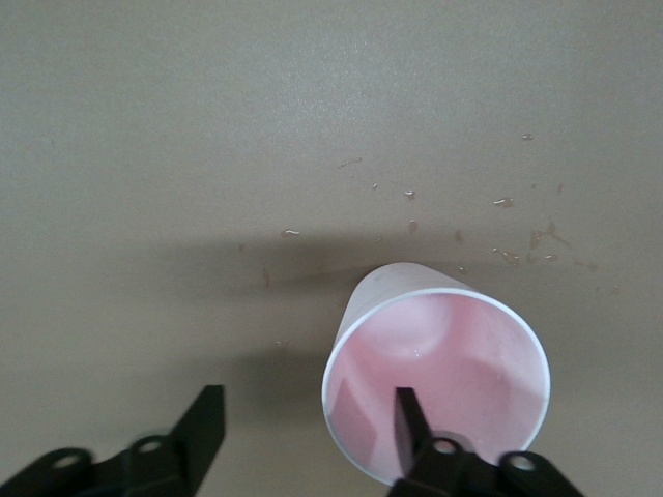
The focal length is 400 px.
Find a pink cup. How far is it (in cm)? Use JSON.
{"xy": [418, 330], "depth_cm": 21.6}
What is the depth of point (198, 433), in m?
0.129
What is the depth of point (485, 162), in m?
0.200
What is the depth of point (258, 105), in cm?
19.5
